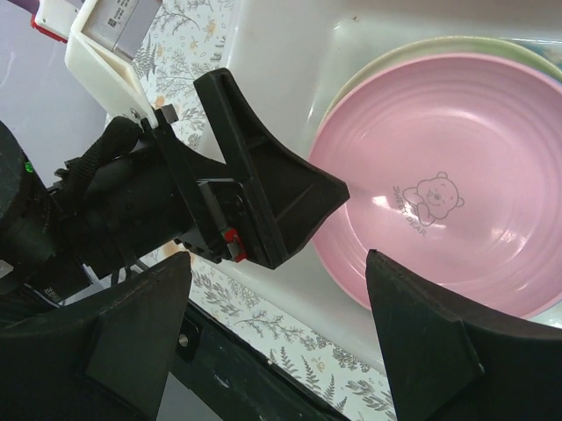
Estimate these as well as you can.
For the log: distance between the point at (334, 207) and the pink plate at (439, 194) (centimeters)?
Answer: 9.5
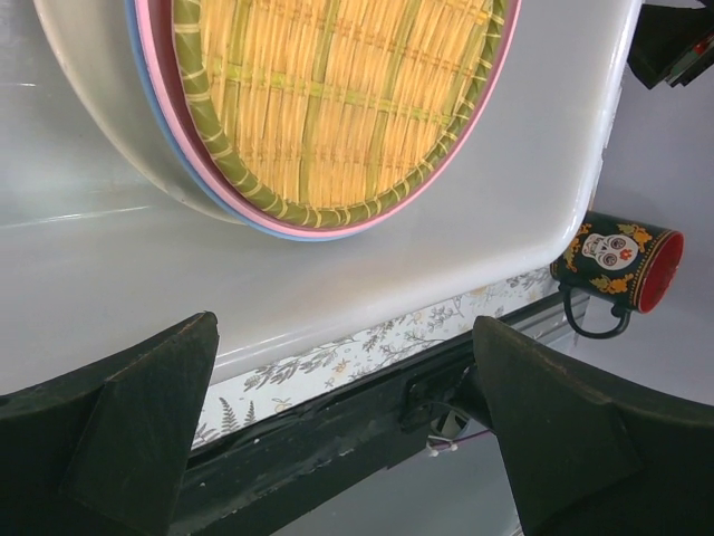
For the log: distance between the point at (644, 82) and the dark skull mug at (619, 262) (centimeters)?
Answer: 20.0
